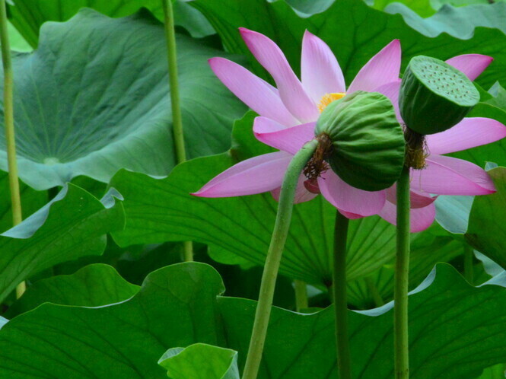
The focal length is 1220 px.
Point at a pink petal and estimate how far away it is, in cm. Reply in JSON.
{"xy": [249, 176], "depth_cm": 95.4}
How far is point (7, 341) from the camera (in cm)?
109.7
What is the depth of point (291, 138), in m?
0.92
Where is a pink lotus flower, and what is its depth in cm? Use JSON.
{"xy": [303, 113], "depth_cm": 96.2}
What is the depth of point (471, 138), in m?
0.96
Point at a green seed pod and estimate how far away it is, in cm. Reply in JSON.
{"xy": [362, 140], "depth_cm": 85.8}
